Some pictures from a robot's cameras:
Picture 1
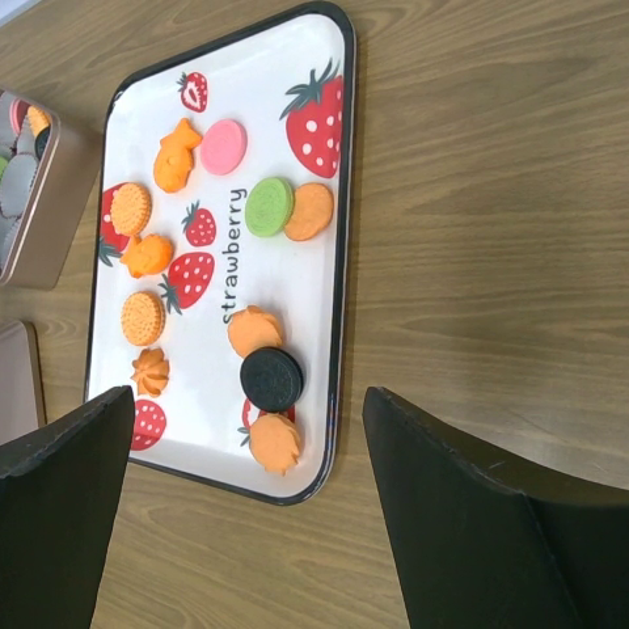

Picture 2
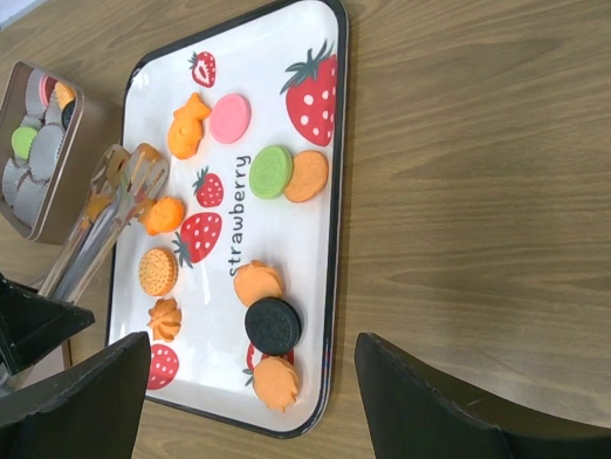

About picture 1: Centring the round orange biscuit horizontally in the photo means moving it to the right.
